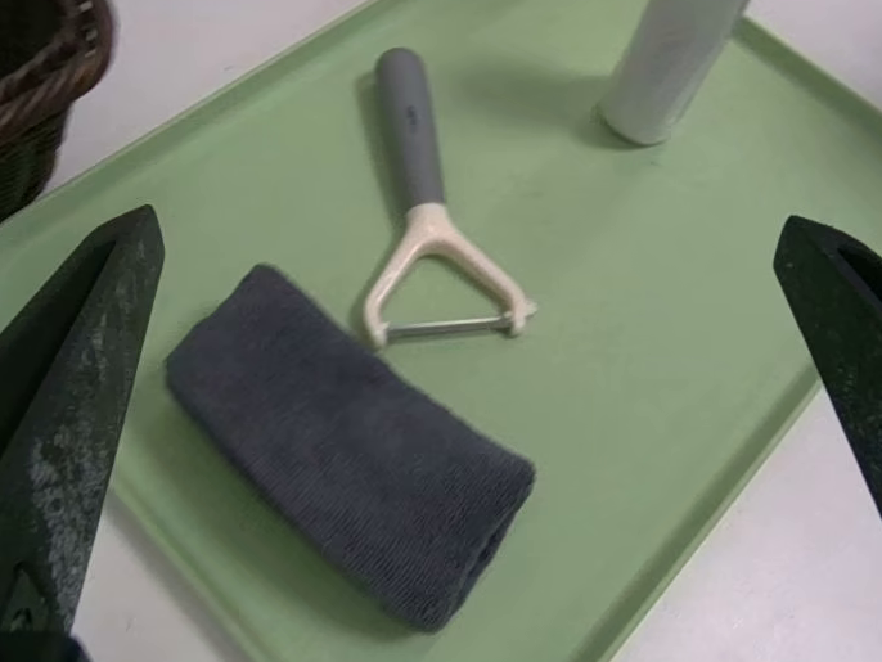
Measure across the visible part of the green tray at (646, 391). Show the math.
Physical size ~ 27.5 cm
Edges: (295, 47), (702, 538)
Size in the image = sqrt((702 - 295)**2 + (538 - 47)**2) = 638 px
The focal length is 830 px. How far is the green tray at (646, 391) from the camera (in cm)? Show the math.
Depth = focal length * physical size / size in the image = 830 * 27.5 / 638 = 35.8 cm
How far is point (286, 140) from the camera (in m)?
0.375
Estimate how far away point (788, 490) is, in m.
0.319
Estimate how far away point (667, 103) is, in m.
0.367
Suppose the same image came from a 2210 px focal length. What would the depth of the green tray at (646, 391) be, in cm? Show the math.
Depth = focal length * physical size / size in the image = 2210 * 27.5 / 638 = 95.3 cm
